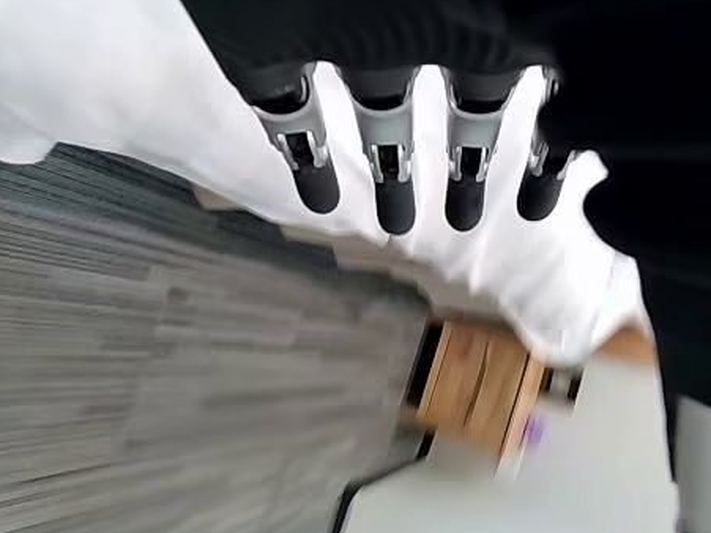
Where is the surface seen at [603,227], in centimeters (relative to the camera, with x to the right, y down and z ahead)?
(3.7, -0.6, 7.1)

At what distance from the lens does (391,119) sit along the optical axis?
129mm

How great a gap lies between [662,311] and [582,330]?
0.848 m

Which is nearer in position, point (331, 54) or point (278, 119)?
point (331, 54)

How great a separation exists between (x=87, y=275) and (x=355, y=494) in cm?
93.2

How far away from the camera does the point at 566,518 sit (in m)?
1.370

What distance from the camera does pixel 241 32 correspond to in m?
0.091

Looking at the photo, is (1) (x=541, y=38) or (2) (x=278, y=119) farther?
(2) (x=278, y=119)

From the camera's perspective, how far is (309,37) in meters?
0.087

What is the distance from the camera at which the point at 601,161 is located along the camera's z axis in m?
0.066

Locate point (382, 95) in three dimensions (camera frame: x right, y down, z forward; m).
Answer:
(0.007, -0.040, 0.121)

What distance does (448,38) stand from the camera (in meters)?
0.073

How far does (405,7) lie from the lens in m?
0.073

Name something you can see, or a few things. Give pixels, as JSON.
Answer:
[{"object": "white cover", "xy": [51, 43]}]

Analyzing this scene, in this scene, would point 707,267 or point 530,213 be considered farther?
point 530,213

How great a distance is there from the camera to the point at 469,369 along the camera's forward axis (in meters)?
1.302

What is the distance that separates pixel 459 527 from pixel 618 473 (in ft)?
1.770

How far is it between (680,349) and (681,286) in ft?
0.040
